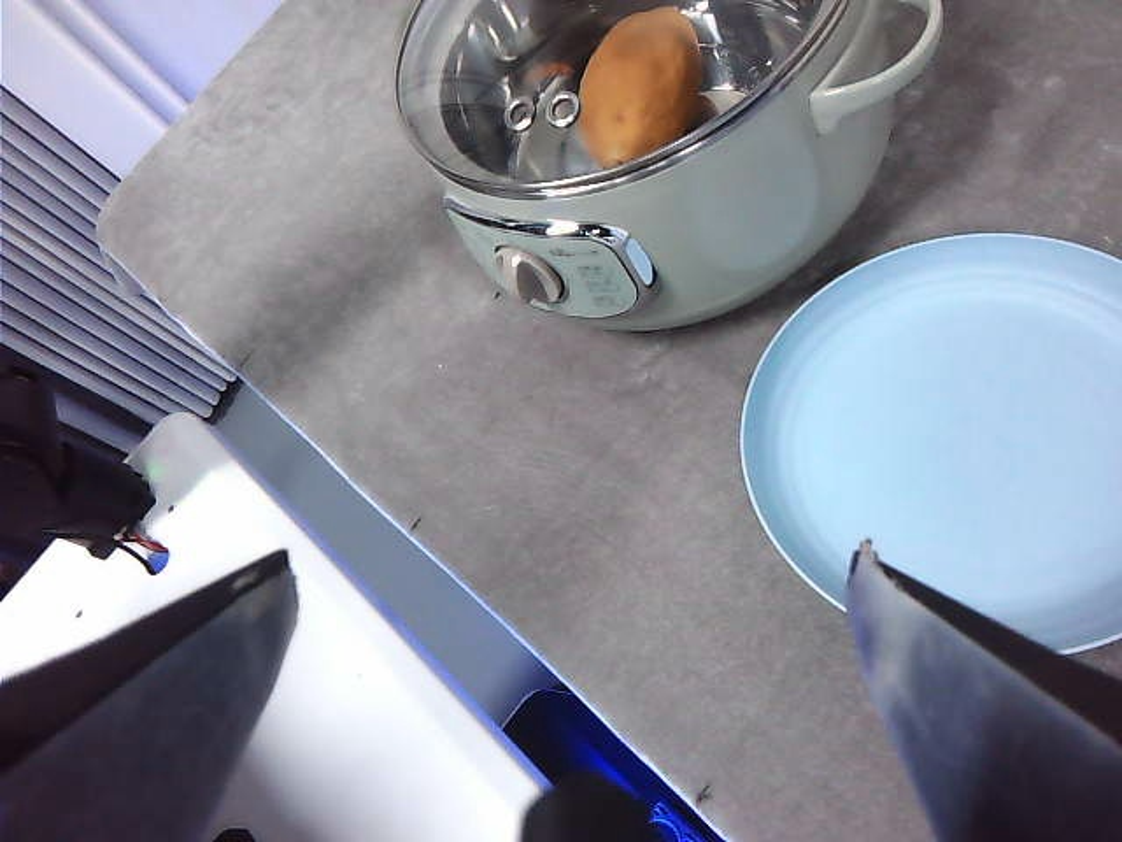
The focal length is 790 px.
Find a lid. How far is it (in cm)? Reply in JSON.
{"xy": [488, 69], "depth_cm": 46.4}
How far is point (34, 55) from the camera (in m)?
1.238
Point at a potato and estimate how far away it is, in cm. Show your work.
Location: (640, 79)
Endpoints: (581, 86), (698, 86)
Size in the image = 698 - 581 = 117 px
Real size ≈ 6.3 cm
Depth = focal length · real size / size in the image = 790 · 6.3 / 117 = 42.5 cm
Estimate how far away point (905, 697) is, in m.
0.114
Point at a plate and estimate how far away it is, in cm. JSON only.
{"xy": [933, 407], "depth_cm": 37.6}
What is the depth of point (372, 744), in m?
0.413
